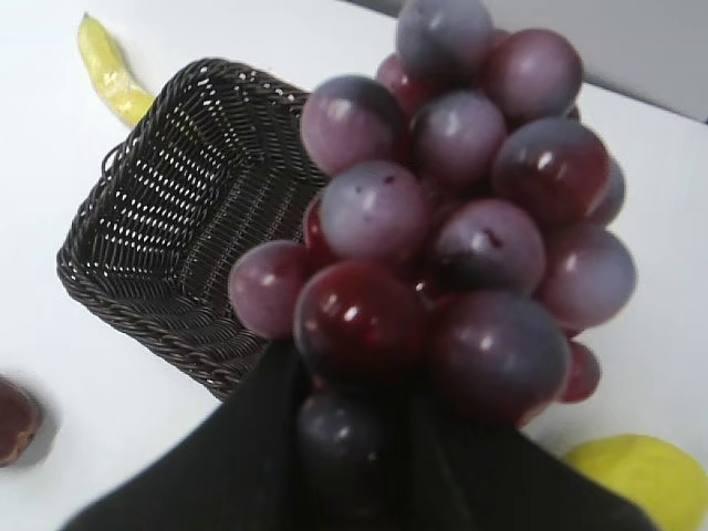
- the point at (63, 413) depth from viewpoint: 445 millimeters
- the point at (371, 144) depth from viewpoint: 106 millimeters
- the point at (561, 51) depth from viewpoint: 110 millimeters
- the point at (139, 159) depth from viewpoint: 406 millimeters
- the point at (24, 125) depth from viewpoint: 531 millimeters
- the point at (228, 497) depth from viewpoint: 60 millimeters
